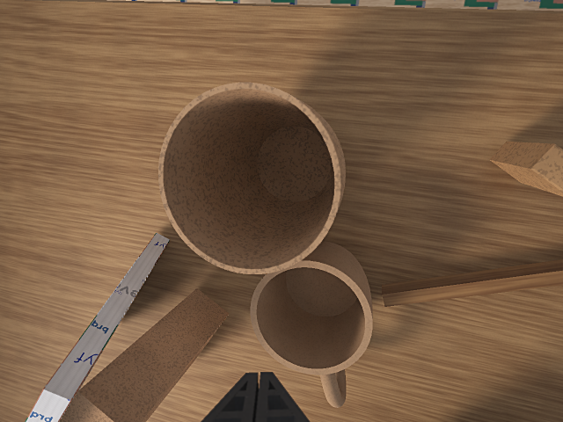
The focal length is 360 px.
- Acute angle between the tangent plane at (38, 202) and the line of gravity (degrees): 90
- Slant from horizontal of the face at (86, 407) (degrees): 0
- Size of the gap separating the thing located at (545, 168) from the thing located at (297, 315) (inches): 3.9
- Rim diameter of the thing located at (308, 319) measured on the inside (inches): 2.5
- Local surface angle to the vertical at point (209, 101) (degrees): 1
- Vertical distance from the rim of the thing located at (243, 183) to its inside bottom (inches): 3.9
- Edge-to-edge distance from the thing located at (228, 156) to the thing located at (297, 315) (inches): 0.4
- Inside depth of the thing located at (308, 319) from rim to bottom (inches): 2.2
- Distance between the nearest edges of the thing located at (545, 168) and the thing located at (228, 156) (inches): 3.3
